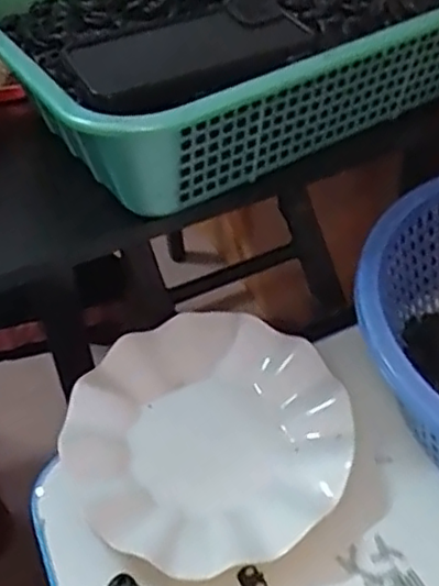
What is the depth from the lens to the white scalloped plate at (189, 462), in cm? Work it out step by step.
Edges: (58, 446), (354, 446)
Physical span parallel to the image plane ≈ 19.2 cm
Apparent span = 354 − 58 = 296 px
Focal length ≈ 700 px
Distance from the camera = focal length × physical span ÷ apparent span = 700 × 19.2 ÷ 296 = 45.4 cm
